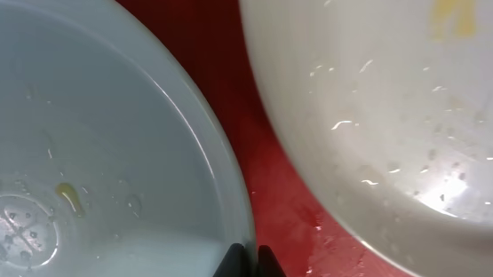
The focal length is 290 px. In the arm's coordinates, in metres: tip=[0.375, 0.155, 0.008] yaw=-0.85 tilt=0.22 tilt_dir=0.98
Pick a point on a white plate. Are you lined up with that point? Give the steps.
White plate: at (395, 75)
Spot straight below the gripper: (251, 240)
Offset right in the image ≈ 0.044 m
Offset up in the image ≈ 0.059 m
Image right, in the arm's axes = (cos(yaw), sin(yaw)) = (cos(-0.85), sin(-0.85)) = (0.660, -0.751)
Image up, in the arm's axes = (-sin(yaw), cos(yaw)) = (0.751, 0.660)
Move = offset right * image right + offset up * image up = 0.044 * (0.660, -0.751) + 0.059 * (0.751, 0.660) = (0.073, 0.006) m
New position = tip + move = (0.375, 0.155) + (0.073, 0.006) = (0.448, 0.161) m
Length of the move = sqrt(0.073^2 + 0.006^2) = 0.073 m
Lined up (within 0.02 m)? 0.073 >= 0.02, so no
